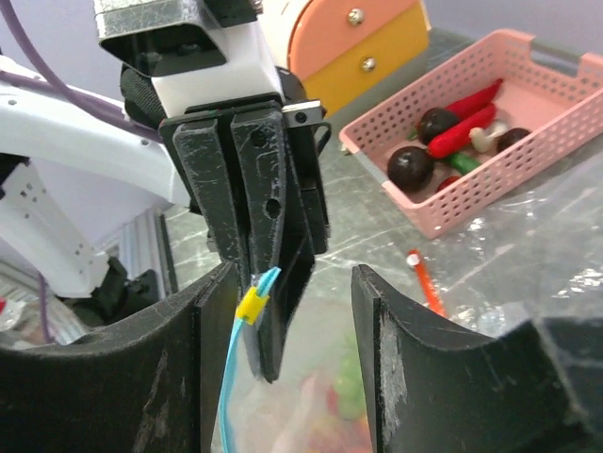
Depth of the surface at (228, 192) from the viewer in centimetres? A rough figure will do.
roughly 17 cm
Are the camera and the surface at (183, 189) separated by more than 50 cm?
no
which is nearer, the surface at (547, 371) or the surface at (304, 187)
the surface at (547, 371)
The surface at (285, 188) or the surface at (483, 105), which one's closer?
the surface at (285, 188)
